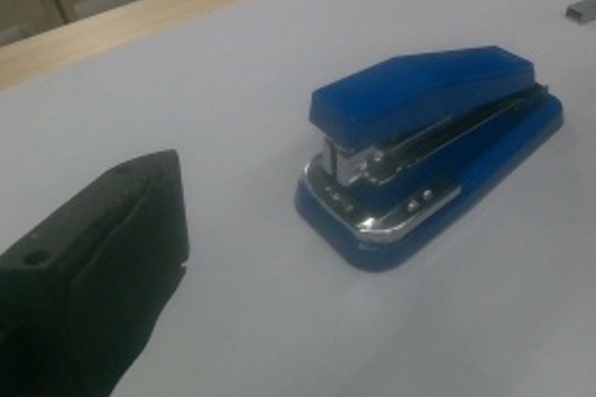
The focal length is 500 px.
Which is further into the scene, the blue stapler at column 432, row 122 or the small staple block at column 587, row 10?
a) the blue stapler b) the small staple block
b
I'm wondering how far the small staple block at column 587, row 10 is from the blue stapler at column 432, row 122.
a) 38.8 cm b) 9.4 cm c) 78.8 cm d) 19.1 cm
d
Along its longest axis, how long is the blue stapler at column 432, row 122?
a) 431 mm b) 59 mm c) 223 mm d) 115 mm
d
